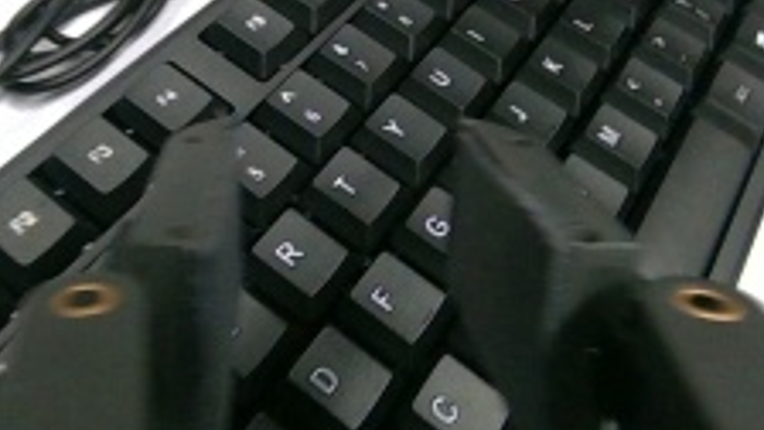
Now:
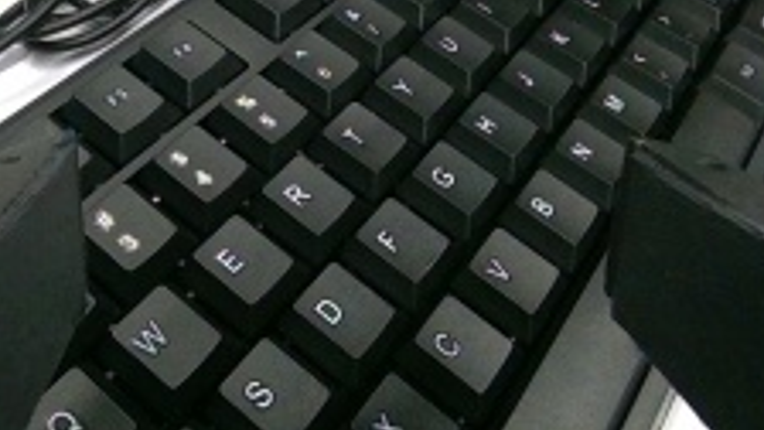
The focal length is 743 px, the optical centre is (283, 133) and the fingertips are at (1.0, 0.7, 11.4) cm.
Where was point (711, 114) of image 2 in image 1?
[706, 142]
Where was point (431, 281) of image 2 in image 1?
[427, 340]
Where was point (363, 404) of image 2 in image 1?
out of view
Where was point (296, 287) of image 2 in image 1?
[290, 354]
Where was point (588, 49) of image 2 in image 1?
[581, 77]
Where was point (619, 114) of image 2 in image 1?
[613, 147]
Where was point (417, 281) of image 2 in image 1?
[413, 341]
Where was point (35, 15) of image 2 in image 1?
[14, 55]
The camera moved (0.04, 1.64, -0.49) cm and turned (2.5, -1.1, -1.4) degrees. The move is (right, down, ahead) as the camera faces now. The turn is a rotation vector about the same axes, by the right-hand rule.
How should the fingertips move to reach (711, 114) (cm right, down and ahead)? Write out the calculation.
Match in image 1: (706, 142)
Lens distortion: small
With the camera's turn undone = (706, 142) rotated by (-2.5, 1.1, 1.4) degrees = (725, 185)
Shift in y = 185 - 114 = 71 px
Pixels from centre = 185 - 133 = 52 px
Depth = (focal length * move down - pixels from centre * move ahead) / shift = (743 * 1.64 - 52 * (-0.49)) / 71 = (1218.52 - (-25.48)) / 71 = 1244 / 71 = 17.5 cm
Right of the camera = (x - centre x) * depth / focal length = (711 - 283) * 17.5 / 743 = 10.1 cm
Down from the camera = (y - centre y) * depth / focal length = (114 - 133) * 17.5 / 743 = -0.4 cm
Offset = (right, down, depth) - fingertips = (10.1, -0.4, 17.5) - (1.0, 0.7, 11.4) = (9.1, -1.1, 6.1) cm
Between the fingers? no
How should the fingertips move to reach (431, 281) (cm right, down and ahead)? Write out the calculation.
Match in image 1: (427, 340)
Lens distortion: small
With the camera's turn undone = (427, 340) rotated by (-2.5, 1.1, 1.4) degrees = (438, 380)
Shift in y = 380 - 281 = 99 px
Pixels from centre = 380 - 133 = 247 px
Depth = (focal length * move down - pixels from centre * move ahead) / shift = (743 * 1.64 - 247 * (-0.49)) / 99 = (1218.52 - (-121.03)) / 99 = 1339.55 / 99 = 13.5 cm
Right of the camera = (x - centre x) * depth / focal length = (431 - 283) * 13.5 / 743 = 2.7 cm
Down from the camera = (y - centre y) * depth / focal length = (281 - 133) * 13.5 / 743 = 2.7 cm
Offset = (right, down, depth) - fingertips = (2.7, 2.7, 13.5) - (1.0, 0.7, 11.4) = (1.7, 2.0, 2.1) cm
Between the fingers? no
